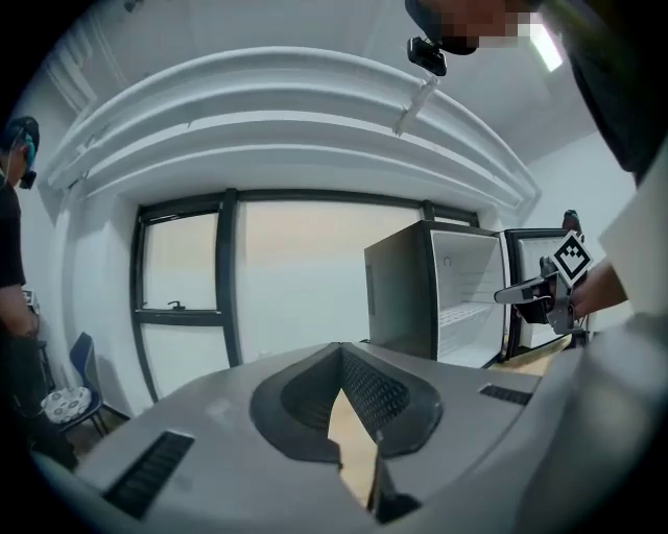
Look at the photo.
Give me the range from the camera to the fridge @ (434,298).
around 31.1 centimeters

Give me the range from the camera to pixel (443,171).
around 113.3 centimeters

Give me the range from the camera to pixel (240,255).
around 99.4 centimeters

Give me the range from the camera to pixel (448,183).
around 113.8 centimeters

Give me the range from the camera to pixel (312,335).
around 102.9 centimeters

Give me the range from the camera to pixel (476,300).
around 50.1 centimeters

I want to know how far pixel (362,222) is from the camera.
around 121.3 centimeters

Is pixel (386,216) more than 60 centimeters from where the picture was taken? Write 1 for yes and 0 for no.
1

